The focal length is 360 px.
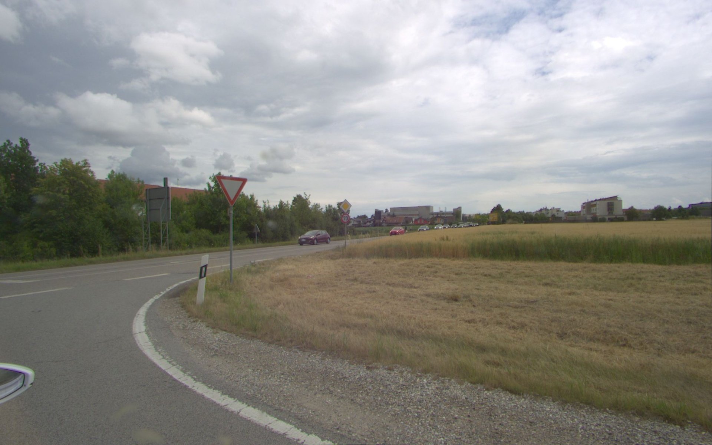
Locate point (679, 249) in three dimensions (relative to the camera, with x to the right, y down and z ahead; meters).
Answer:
(12.42, 0.75, 13.97)

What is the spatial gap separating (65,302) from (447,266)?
11315 millimetres

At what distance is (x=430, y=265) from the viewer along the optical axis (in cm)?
1377

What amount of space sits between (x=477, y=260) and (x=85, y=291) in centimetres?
1326

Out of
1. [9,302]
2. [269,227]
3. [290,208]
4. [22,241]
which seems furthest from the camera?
[290,208]

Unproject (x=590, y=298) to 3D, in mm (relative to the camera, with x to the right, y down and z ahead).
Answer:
(5304, 1504, 8269)

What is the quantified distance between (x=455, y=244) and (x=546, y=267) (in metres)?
4.33

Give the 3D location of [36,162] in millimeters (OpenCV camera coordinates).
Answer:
(-26643, -5345, 30311)

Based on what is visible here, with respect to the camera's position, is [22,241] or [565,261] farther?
[22,241]

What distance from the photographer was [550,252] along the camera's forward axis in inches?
609

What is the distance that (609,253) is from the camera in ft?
47.9

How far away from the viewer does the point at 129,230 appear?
98.4ft

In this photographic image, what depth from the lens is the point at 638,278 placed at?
10192 mm

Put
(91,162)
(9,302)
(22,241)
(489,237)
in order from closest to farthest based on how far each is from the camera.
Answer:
(9,302) < (489,237) < (22,241) < (91,162)

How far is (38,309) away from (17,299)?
6.00ft

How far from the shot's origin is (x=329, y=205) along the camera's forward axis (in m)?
68.4

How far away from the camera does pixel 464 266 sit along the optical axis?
1360 cm

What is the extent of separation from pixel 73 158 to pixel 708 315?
125 feet

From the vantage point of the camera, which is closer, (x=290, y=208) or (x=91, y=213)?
(x=91, y=213)

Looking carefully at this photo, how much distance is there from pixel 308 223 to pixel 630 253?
4882cm

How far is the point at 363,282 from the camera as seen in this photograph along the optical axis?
33.7 ft

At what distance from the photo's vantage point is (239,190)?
945cm
